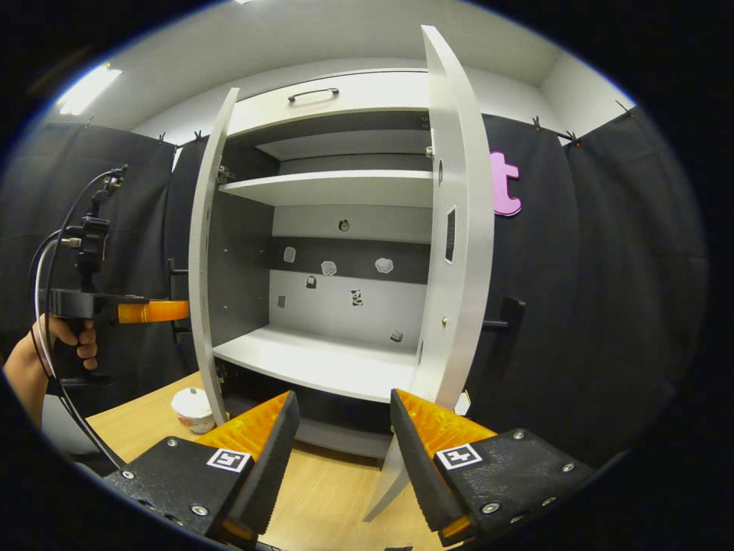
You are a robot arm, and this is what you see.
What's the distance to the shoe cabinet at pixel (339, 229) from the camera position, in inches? 19.7
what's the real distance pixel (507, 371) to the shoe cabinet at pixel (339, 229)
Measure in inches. 21.5
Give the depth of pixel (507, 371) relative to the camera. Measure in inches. 19.1
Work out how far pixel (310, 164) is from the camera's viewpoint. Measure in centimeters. 51.0
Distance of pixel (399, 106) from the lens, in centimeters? 28.6
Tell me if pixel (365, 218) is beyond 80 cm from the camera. no
